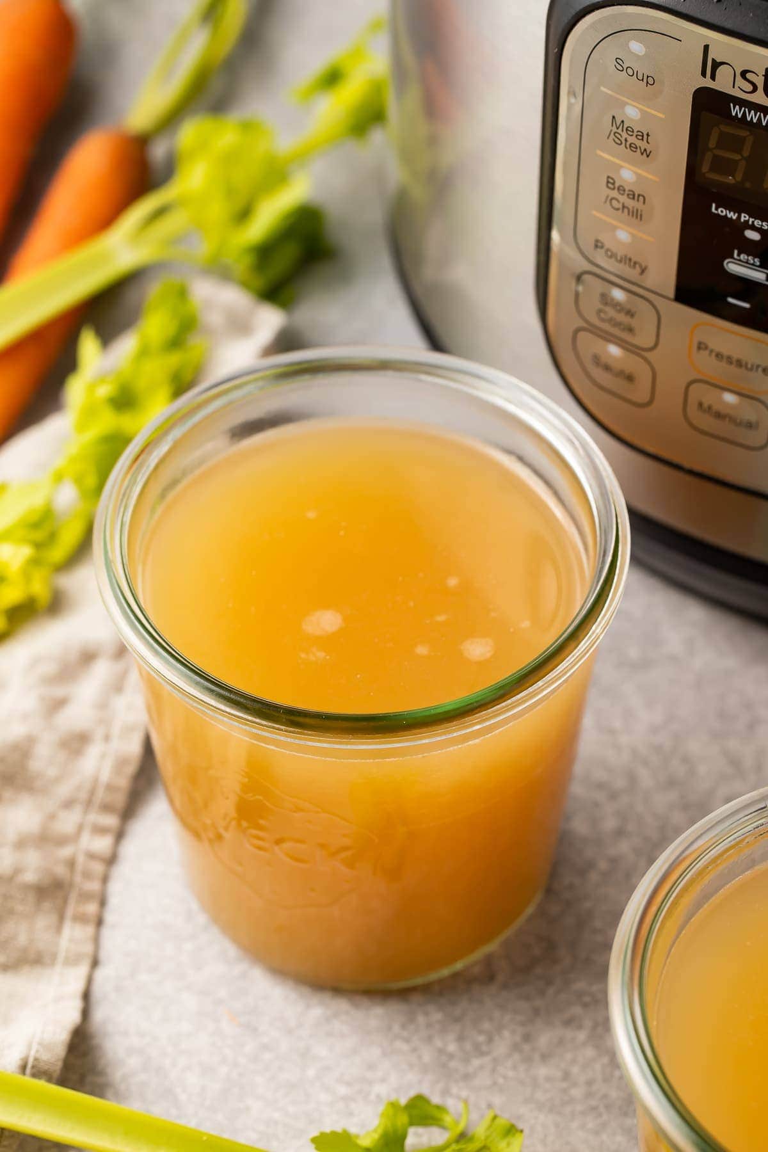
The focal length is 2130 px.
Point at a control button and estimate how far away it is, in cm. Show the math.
Location: (617, 310)
Opposite edges: (576, 283), (658, 338)
Size in pixels = √((658 - 576)² + (338 - 283)²) = 99 px
Actual size ≈ 2.1 cm
Distance = focal length × actual size / size in pixels = 2130 × 2.1 / 99 = 45.2 cm
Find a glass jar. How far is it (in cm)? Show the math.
Location: (367, 786)
Opposite edges: (367, 352), (367, 984)
Size in pixels = 984 - 352 = 632 px
Actual size ≈ 13.1 cm
Distance = focal length × actual size / size in pixels = 2130 × 13.1 / 632 = 44.2 cm
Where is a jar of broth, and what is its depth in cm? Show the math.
Location: (363, 649)
Opposite edges: (358, 349), (372, 985)
Size in pixels = √((372 - 358)² + (985 - 349)²) = 636 px
Actual size ≈ 13.4 cm
Distance = focal length × actual size / size in pixels = 2130 × 13.4 / 636 = 44.9 cm
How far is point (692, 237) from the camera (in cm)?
43.6
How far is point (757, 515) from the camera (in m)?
0.481
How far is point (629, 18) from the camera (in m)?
0.413
